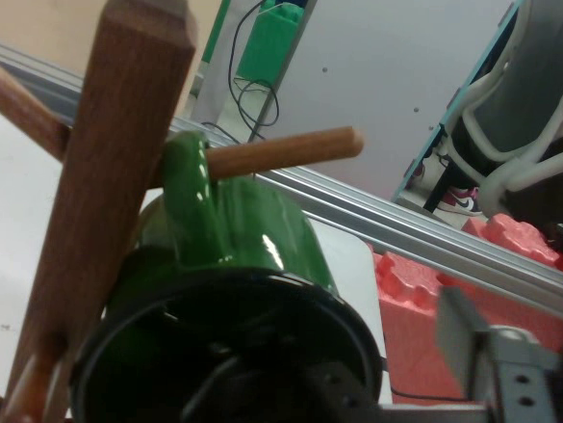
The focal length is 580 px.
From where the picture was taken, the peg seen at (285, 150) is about 16 centimetres away.
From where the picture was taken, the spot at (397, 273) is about 113 centimetres away.
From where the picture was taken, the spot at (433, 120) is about 109 centimetres away.
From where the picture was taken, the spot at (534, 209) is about 137 centimetres away.
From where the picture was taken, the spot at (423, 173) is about 245 centimetres away.
